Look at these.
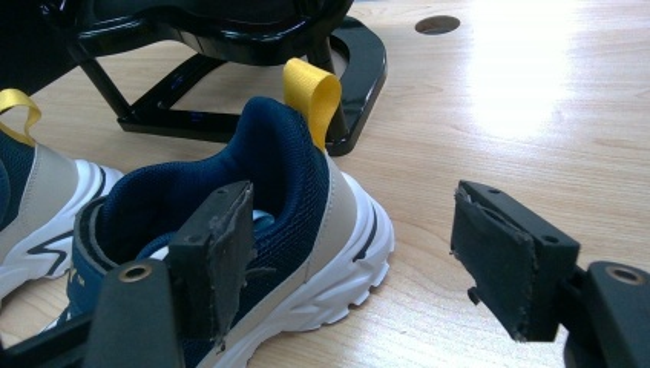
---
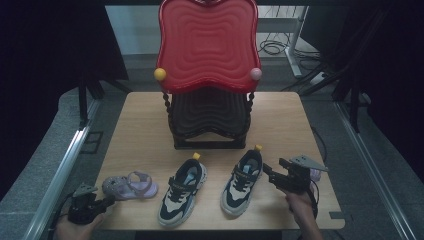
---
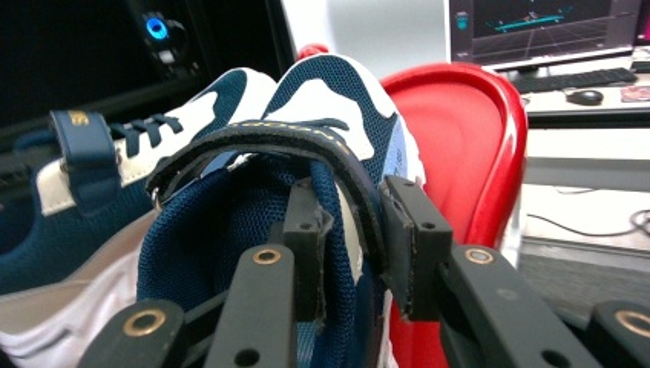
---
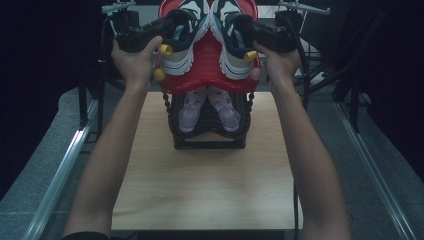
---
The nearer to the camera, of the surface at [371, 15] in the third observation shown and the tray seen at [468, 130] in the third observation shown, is the tray seen at [468, 130] in the third observation shown.
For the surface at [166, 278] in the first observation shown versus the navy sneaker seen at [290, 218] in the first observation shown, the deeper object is the navy sneaker seen at [290, 218] in the first observation shown.
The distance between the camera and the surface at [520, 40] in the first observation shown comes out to 0.33 m.
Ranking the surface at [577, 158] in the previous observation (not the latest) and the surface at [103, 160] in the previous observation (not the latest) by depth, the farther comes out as the surface at [577, 158] in the previous observation (not the latest).
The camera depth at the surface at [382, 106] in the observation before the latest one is 0.15 m.
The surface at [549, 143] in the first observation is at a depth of 0.23 m.
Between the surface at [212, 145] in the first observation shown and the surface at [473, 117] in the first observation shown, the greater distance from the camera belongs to the surface at [212, 145] in the first observation shown.
